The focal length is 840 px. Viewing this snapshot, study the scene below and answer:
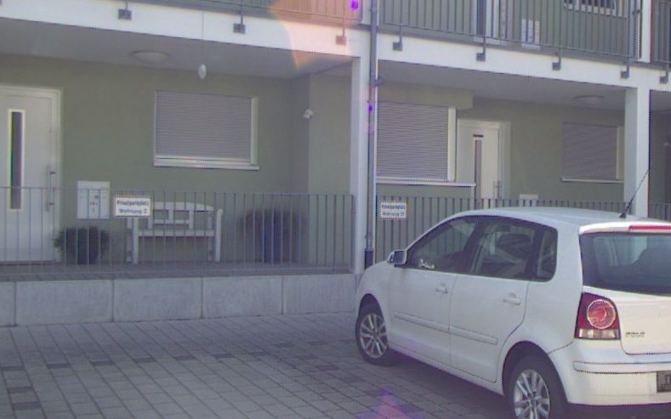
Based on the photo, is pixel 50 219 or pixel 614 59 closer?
pixel 50 219

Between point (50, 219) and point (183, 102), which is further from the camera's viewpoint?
point (183, 102)

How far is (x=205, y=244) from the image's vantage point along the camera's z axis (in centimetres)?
1221

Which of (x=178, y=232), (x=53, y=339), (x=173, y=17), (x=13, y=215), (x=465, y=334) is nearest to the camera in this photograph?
(x=465, y=334)

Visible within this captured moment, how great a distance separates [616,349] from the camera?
493 centimetres

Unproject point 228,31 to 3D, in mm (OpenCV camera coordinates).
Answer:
(-1237, -2005, 9877)

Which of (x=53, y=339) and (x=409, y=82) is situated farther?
(x=409, y=82)

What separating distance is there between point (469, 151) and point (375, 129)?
2447 millimetres

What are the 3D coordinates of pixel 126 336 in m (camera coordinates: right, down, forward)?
(-1.94, 1.14, 7.97)

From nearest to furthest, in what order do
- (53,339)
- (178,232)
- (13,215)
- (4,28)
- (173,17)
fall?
(53,339), (173,17), (4,28), (13,215), (178,232)

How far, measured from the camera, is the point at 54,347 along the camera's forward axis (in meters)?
7.42

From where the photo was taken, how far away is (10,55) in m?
11.1

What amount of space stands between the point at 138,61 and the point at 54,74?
111cm

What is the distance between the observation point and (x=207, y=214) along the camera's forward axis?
1222 cm

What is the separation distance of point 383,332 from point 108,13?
4.71m

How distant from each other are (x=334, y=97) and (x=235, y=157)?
1671mm

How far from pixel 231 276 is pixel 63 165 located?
3117 millimetres

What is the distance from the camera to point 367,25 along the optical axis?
10526 millimetres

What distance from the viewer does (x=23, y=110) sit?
11367mm

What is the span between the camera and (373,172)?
1251cm

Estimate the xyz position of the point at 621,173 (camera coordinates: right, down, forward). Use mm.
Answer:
(4422, -527, 12675)

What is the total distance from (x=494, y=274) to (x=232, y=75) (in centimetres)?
749

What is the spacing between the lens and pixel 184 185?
39.8 ft
